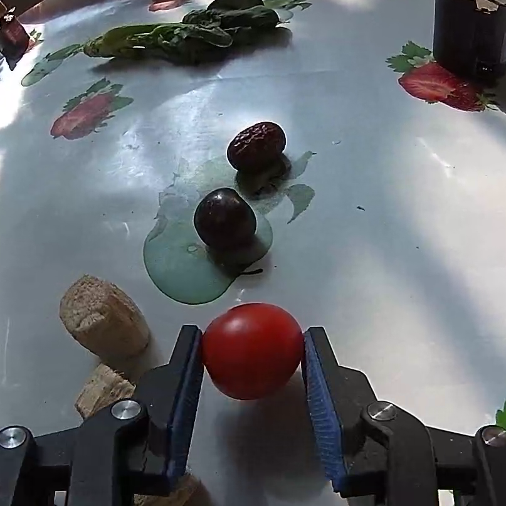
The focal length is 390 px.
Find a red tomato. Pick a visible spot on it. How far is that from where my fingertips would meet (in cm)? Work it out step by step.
Where the fingertips would meet: pixel (251, 342), depth ≈ 12.9 cm
Red tomato: pixel (252, 351), depth ≈ 10.9 cm
Forward = object depth − fingertip depth = 10.9 − 12.9 = -2.0 cm
Right of the fingertips ≈ 0.0 cm
Down from the fingertips ≈ -0.3 cm
Total distance = √(forward² + right² + down²) = √((-2.0)² + 0.0² + (-0.3)²) = 2.0 cm
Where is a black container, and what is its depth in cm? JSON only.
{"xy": [473, 33], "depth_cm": 18.8}
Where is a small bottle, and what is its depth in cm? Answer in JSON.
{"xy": [6, 33], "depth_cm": 45.6}
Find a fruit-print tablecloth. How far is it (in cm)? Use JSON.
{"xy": [380, 192], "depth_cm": 17.1}
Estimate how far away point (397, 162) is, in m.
0.180
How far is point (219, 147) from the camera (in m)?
0.212
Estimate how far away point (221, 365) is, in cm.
11.0
